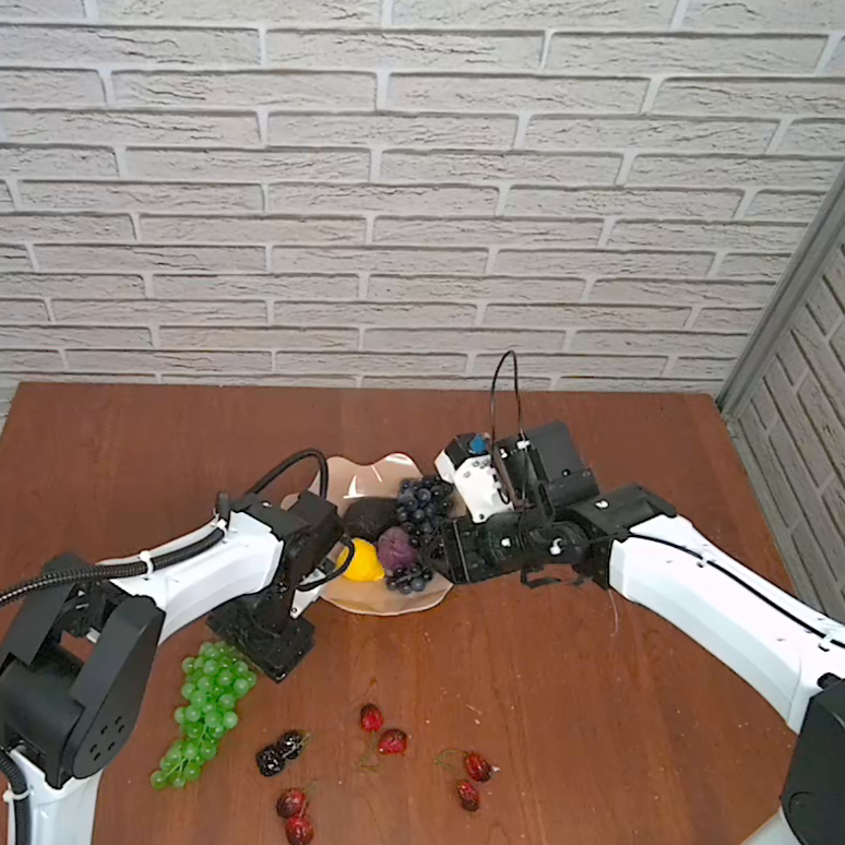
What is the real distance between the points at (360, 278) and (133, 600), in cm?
72.7
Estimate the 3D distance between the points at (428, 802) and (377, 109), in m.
0.792
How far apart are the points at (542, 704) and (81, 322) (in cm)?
83.0
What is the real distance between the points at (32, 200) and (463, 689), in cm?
82.3
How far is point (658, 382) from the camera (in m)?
1.272
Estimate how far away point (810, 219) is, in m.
1.051
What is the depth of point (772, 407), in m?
1.194
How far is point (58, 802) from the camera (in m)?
0.552
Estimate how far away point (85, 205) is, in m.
1.034
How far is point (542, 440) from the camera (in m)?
0.687
